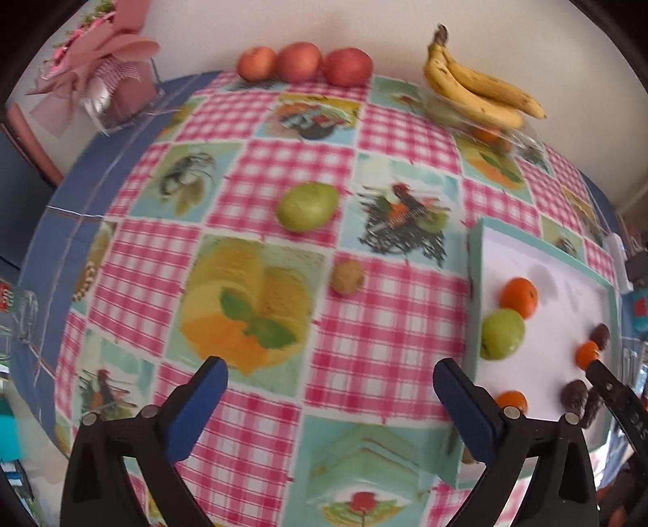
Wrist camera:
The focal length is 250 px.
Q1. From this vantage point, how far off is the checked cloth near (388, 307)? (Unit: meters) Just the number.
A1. 0.189

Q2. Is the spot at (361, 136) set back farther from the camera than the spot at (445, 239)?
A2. Yes

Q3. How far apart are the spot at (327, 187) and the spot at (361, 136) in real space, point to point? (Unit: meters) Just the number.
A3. 0.114

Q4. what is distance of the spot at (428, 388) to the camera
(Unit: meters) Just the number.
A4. 0.169

